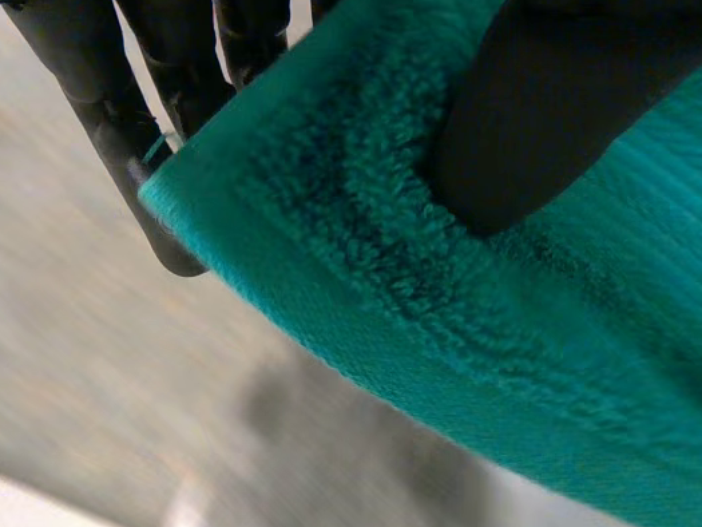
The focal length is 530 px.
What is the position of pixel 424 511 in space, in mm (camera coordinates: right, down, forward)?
(38, 128, 272)

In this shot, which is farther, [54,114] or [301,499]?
[54,114]

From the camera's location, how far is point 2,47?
20.34 inches

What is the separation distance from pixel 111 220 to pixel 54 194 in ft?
0.21

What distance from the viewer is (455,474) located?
28.0 cm

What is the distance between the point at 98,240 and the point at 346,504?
16.75 inches

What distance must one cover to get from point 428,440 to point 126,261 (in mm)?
426

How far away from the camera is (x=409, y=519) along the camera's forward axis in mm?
270

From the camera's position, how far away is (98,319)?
577 mm

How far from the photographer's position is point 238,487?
35.9 centimetres

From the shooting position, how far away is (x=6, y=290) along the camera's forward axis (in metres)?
0.54

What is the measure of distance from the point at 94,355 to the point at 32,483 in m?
0.16

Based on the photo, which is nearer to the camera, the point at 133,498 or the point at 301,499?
the point at 301,499

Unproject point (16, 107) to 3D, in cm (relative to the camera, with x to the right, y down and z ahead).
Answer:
(-34.7, -16.2, 52.7)

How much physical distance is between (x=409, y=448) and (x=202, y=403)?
1.326 feet

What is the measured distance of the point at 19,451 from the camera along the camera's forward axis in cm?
56.3

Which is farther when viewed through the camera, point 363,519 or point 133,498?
point 133,498

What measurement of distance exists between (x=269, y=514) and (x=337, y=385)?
89 millimetres

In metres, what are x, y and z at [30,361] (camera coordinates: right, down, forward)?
(-0.352, 0.108, 0.558)

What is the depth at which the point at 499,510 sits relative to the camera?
0.869 feet

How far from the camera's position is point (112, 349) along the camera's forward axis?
58.6cm
